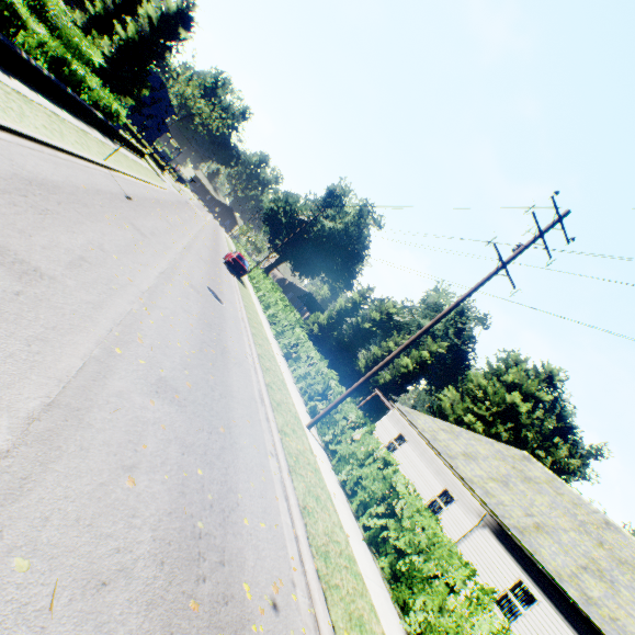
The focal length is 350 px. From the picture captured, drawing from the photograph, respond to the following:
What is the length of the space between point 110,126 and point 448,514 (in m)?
29.6

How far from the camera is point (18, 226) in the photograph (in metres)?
5.53

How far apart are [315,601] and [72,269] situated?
21.3ft

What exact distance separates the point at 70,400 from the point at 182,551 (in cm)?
199

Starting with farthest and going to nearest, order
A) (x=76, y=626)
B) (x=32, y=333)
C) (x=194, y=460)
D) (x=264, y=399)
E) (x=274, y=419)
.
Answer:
(x=264, y=399) > (x=274, y=419) > (x=194, y=460) > (x=32, y=333) > (x=76, y=626)

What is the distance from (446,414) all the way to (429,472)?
35270 millimetres

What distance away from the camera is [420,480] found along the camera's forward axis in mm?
19275

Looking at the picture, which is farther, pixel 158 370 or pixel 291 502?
pixel 291 502

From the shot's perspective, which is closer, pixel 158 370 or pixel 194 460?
pixel 194 460

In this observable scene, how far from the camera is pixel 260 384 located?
36.9 ft

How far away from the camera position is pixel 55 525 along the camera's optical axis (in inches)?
106

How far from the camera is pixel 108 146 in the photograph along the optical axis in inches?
778

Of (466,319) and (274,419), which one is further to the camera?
(466,319)

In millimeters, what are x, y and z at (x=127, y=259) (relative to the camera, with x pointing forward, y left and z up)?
(8924, 4751, 1429)

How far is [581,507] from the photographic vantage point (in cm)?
1758

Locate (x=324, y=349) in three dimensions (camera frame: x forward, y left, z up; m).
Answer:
(47.51, -0.94, -4.46)

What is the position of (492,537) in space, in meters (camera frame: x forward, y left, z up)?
(15.10, -7.79, -9.81)

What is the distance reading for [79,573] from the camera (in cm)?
258

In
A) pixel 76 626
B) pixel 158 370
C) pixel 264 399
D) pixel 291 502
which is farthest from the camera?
pixel 264 399

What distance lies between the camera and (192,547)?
3716 millimetres

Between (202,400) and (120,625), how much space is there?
4220mm

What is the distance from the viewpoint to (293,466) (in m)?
7.99

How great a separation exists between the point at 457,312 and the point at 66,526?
61.9 m
